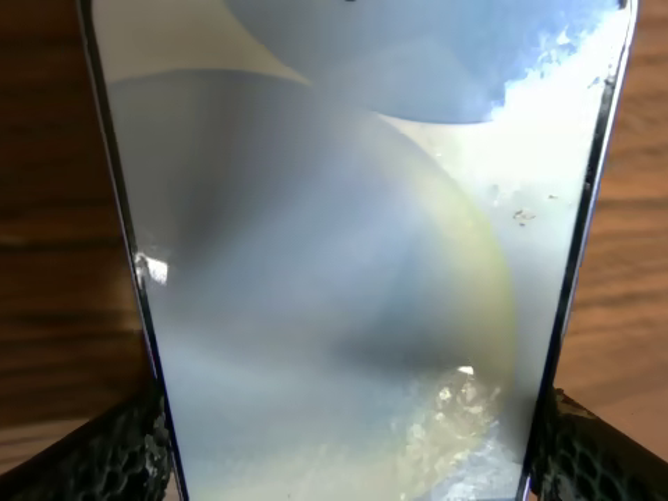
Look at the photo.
<question>How far does the phone seen at (x=356, y=251) lie from the point of view of this shot?</question>
<answer>0.075m</answer>
<question>What's the z-distance of the spot at (x=430, y=32) from the camera?</question>
<answer>0.064m</answer>
<question>Estimate how far the phone seen at (x=356, y=251) lies from the spot at (x=199, y=464) in the physical scene.</question>
<answer>0.056m</answer>
<question>Depth of the spot at (x=484, y=224) from the viewer?</question>
<answer>0.074m</answer>
<question>depth check: the spot at (x=142, y=142) beyond the spot at (x=199, y=464)?</question>
<answer>no</answer>
